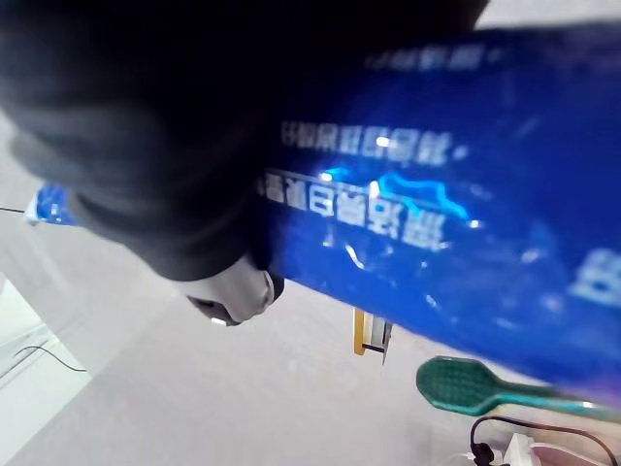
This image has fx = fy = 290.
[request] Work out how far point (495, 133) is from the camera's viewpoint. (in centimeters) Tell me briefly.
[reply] Depth: 5.2 centimetres.
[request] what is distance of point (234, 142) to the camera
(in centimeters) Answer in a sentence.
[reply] The depth is 7.2 centimetres.
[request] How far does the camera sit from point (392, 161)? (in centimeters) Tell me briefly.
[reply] Maybe 7.6 centimetres.
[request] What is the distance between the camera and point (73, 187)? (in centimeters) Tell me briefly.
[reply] 7.0 centimetres from the camera.
